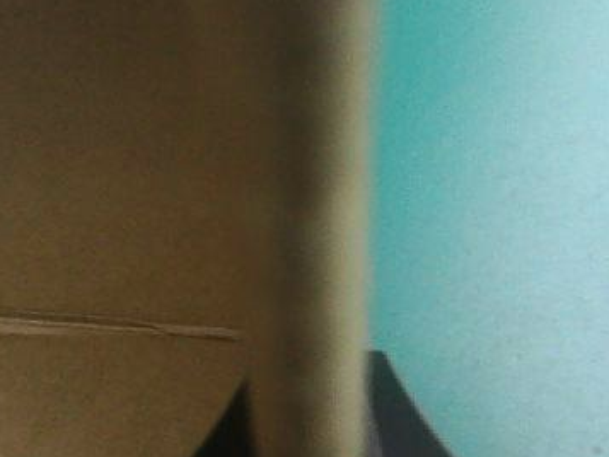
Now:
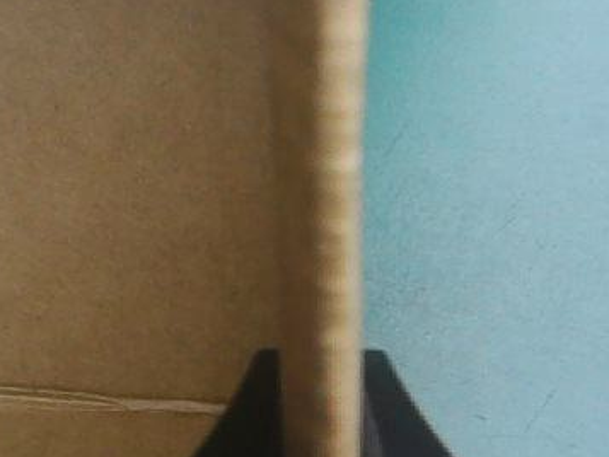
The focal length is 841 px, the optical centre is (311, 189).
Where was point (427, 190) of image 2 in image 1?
hidden
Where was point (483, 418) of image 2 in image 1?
out of view
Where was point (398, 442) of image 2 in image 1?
on the gripper
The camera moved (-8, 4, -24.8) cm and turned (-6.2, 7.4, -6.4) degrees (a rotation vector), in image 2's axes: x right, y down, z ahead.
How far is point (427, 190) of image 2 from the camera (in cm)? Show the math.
Same point in image 1: hidden, so can't triangulate
Depth by eye ≈ 48.9 cm
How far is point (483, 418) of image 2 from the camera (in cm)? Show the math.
Same point in image 1: out of view, so can't triangulate
Depth by eye ≈ 43.6 cm
